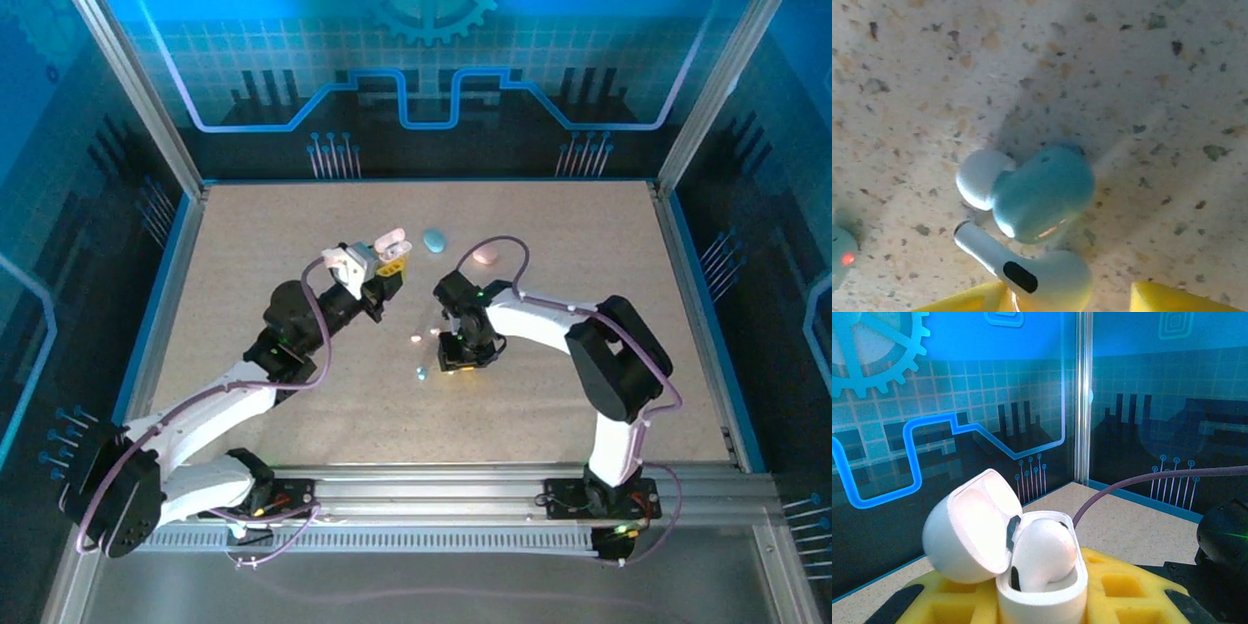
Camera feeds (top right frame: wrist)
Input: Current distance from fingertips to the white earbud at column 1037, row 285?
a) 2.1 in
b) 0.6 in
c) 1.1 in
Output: b
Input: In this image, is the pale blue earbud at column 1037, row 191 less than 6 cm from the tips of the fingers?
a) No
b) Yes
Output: b
